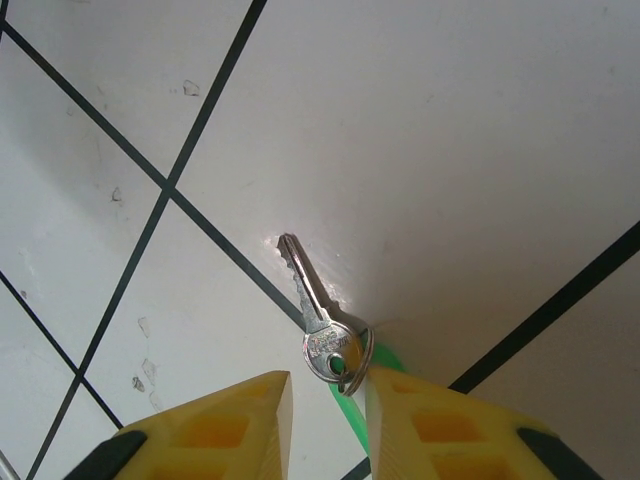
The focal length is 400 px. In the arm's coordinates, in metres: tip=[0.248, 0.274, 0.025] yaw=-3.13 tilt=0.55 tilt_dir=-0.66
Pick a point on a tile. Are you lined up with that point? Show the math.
Tile: at (76, 200)
Spot straight below the gripper: (347, 369)
Gap right in the image ≈ -0.108 m
Gap up in the image ≈ 0.045 m
Image right, in the arm's axes = (cos(yaw), sin(yaw)) = (cos(-3.13), sin(-3.13)) = (-1.000, -0.012)
Image up, in the arm's axes = (-sin(yaw), cos(yaw)) = (0.012, -1.000)
Move = gap right * image right + gap up * image up = -0.108 * (-1.000, -0.012) + 0.045 * (0.012, -1.000) = (0.109, -0.044) m
Target = tip + move = (0.248, 0.274) + (0.109, -0.044) = (0.357, 0.230) m
Length of the move = sqrt(0.109^2 + (-0.044)^2) = 0.118 m
Lined up (within 0.02 m)? 0.118 >= 0.02, so no
